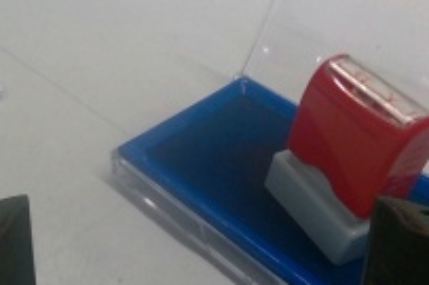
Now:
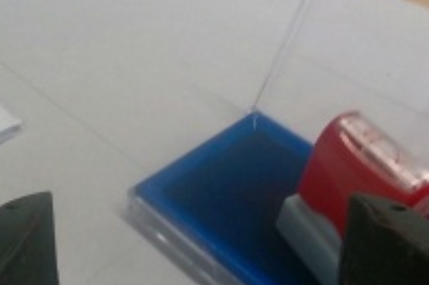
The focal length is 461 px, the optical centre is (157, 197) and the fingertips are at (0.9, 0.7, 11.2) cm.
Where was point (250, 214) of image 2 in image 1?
[238, 172]
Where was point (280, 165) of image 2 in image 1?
[268, 127]
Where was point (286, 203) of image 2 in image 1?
[275, 159]
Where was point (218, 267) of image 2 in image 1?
[206, 227]
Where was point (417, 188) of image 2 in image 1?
[411, 124]
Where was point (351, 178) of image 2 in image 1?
[342, 123]
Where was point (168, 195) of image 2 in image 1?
[152, 157]
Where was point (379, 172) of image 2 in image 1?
[371, 111]
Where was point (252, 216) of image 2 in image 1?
[240, 175]
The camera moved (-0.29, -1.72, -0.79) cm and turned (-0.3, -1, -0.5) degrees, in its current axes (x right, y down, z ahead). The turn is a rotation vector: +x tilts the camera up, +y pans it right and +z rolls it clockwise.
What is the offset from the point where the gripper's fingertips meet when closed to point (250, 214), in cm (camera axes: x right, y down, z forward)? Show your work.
Match in image 1: (238, 172)
Lens distortion: small
Without the rotation = (238, 172) rotated by (0.3, 1, 0.5) degrees = (247, 170)
Shift in y = 170 - 214 = -44 px
Pixels from centre = 170 - 197 = -27 px
Depth = (focal length * move down - pixels from centre * move ahead) / shift = (461 * (-1.72) - (-27) * (-0.79)) / (-44) = (-792.92 - 21.33) / (-44) = -814.25 / (-44) = 18.5 cm
Right of the camera = (x - centre x) * depth / focal length = (250 - 157) * 18.5 / 461 = 3.7 cm
Down from the camera = (y - centre y) * depth / focal length = (214 - 197) * 18.5 / 461 = 0.7 cm
Offset = (right, down, depth) - fingertips = (3.7, 0.7, 18.5) - (0.9, 0.7, 11.2) = (2.8, 0.0, 7.3) cm
Would closing now pinch that exact spot? no
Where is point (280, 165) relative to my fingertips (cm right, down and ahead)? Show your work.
Match in image 1: (268, 127)
Lens distortion: small
Without the rotation = (268, 127) rotated by (0.3, 1, 0.5) degrees = (277, 125)
Shift in y = 125 - 165 = -40 px
Pixels from centre = 125 - 197 = -72 px
Depth = (focal length * move down - pixels from centre * move ahead) / shift = (461 * (-1.72) - (-72) * (-0.79)) / (-40) = (-792.92 - 56.88) / (-40) = -849.8 / (-40) = 21.2 cm
Right of the camera = (x - centre x) * depth / focal length = (280 - 157) * 21.2 / 461 = 5.7 cm
Down from the camera = (y - centre y) * depth / focal length = (165 - 197) * 21.2 / 461 = -1.5 cm
Offset = (right, down, depth) - fingertips = (5.7, -1.5, 21.2) - (0.9, 0.7, 11.2) = (4.8, -2.2, 10.0) cm
Would closing now pinch that exact spot? no
